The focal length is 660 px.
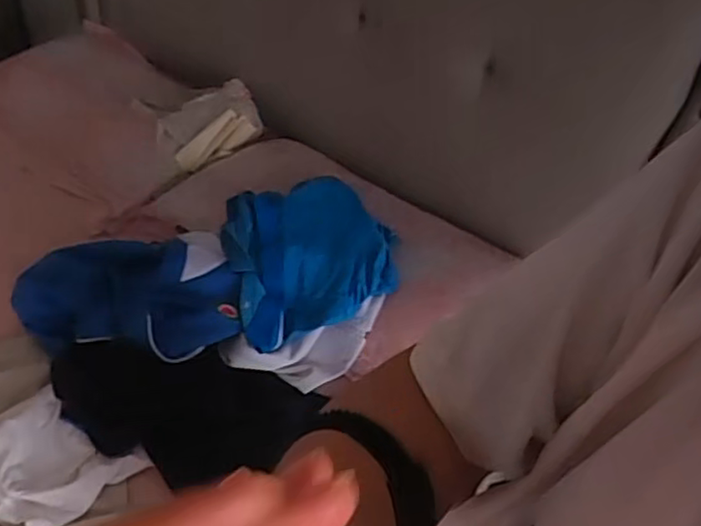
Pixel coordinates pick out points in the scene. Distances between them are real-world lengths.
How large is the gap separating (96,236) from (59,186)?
15.7cm

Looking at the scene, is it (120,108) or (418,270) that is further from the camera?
(120,108)

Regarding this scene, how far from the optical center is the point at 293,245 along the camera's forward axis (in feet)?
3.710

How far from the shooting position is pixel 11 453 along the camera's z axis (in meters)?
0.915

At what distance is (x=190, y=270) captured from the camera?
110.0 centimetres

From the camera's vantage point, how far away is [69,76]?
1548 millimetres

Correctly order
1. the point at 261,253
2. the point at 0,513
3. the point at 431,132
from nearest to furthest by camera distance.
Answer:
the point at 0,513, the point at 261,253, the point at 431,132

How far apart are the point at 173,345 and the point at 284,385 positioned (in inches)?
7.22

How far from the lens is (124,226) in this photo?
1.362 meters

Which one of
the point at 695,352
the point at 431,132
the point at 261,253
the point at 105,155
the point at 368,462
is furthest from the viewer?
the point at 105,155

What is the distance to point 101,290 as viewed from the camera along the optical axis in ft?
3.622

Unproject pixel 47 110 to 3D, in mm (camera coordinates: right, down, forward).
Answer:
(-685, -343, 1499)

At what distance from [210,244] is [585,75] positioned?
759mm

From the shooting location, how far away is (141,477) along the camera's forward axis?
0.941 meters

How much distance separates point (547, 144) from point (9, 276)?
108.9 cm

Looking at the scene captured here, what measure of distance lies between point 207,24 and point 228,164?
0.460m

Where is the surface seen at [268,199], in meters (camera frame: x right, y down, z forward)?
(-0.149, -0.116, 1.207)

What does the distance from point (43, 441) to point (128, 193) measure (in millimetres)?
597

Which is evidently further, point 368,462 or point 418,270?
point 418,270

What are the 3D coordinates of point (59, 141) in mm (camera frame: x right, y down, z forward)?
(-631, -263, 1441)

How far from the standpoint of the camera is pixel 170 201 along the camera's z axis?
4.412 feet

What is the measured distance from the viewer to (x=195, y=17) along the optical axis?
5.078ft
